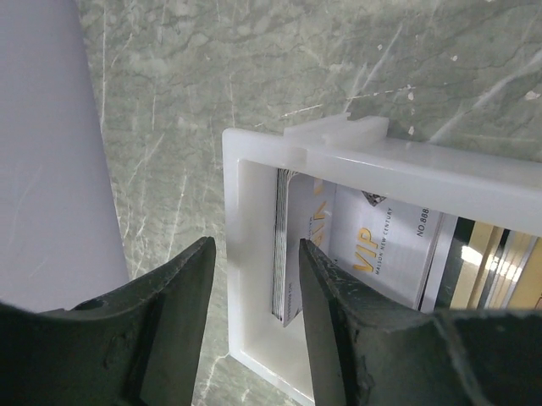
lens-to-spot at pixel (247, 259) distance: 16.6 centimetres.
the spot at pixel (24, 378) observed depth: 4.0 centimetres.
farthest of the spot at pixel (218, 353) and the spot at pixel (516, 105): The spot at pixel (218, 353).
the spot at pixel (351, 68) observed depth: 16.8 centimetres.
